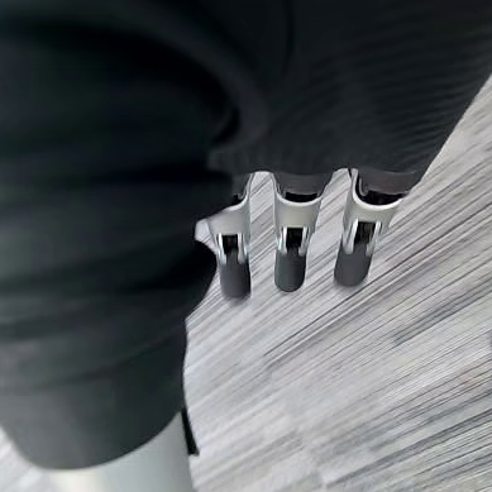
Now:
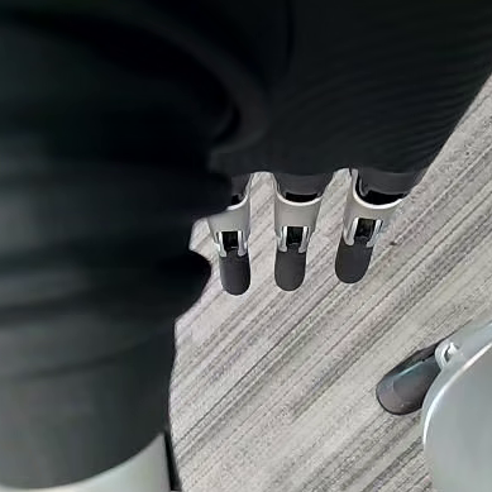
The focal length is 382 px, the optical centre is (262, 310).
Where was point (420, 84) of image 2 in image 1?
on the gripper
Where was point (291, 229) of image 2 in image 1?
on the gripper
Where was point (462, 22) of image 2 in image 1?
on the gripper
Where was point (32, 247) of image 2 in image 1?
on the gripper
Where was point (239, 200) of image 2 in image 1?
on the gripper
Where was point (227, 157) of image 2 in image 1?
on the gripper
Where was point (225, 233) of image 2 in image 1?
on the gripper
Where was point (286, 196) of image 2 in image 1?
on the gripper
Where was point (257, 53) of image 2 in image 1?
on the gripper
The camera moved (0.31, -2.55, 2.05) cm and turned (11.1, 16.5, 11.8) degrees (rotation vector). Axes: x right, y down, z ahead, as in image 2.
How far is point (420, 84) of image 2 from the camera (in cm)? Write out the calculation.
Match in image 1: it moves with the camera, so can't triangulate
Depth ≈ 6.9 cm
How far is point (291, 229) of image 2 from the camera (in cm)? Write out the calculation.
Match in image 1: it moves with the camera, so can't triangulate
Depth ≈ 15.8 cm
